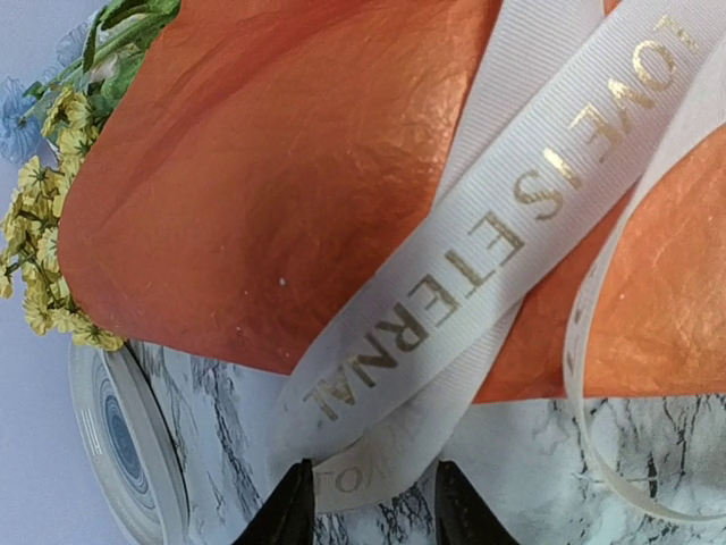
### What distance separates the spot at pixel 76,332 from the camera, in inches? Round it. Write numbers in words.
six inches

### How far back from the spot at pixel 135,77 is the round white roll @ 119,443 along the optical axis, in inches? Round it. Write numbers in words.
five inches

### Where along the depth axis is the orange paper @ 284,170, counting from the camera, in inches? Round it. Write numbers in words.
three inches

